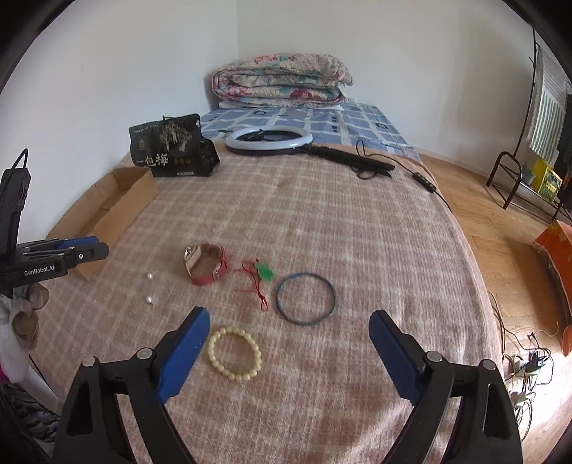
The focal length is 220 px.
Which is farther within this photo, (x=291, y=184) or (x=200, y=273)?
(x=291, y=184)

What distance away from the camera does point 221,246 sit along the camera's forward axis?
0.29 meters

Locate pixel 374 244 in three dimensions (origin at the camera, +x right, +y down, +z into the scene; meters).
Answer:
(0.128, -0.005, 0.311)

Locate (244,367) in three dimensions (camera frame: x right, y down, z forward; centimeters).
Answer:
(-4.5, 12.3, 19.9)

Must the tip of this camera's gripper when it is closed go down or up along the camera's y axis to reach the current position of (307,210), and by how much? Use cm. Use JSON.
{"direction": "up", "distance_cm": 10.0}

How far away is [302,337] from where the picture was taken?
0.732 ft

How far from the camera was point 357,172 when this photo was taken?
468mm

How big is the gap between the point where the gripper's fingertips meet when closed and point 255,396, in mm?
123

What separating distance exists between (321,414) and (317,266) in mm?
181

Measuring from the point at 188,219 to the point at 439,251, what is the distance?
1.402 feet

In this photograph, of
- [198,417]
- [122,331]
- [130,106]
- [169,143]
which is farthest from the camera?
[130,106]

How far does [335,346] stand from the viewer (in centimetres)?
21.5

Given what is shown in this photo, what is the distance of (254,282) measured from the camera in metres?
0.27

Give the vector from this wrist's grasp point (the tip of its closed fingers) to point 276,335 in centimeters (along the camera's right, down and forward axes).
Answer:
(-1.3, 5.8, 9.5)

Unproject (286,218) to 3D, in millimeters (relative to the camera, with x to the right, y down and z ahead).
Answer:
(-3, -48, 350)

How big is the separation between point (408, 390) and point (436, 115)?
1880 mm

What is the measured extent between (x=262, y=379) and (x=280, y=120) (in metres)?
0.92

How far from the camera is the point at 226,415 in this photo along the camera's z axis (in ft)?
0.53

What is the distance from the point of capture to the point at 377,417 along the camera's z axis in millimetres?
154

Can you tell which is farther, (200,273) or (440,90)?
(440,90)

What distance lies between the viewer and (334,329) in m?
0.23

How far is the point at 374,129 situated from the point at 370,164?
1.632ft

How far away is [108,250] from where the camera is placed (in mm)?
187

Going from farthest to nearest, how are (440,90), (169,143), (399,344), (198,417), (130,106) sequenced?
(440,90) → (130,106) → (169,143) → (198,417) → (399,344)

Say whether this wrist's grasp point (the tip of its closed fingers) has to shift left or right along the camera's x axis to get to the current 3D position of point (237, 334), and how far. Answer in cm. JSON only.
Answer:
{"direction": "left", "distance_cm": 5.7}

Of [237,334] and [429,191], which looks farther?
[429,191]

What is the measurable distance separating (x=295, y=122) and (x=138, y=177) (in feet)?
2.11
